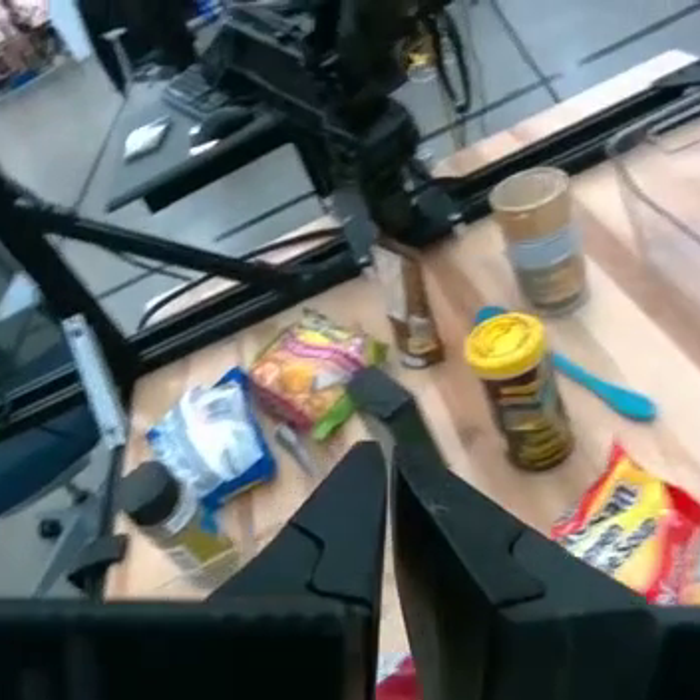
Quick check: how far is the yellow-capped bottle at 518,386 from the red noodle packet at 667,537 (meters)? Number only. 0.118
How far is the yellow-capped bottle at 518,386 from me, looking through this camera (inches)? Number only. 15.7
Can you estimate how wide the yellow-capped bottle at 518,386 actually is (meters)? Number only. 0.041
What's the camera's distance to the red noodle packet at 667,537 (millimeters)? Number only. 326
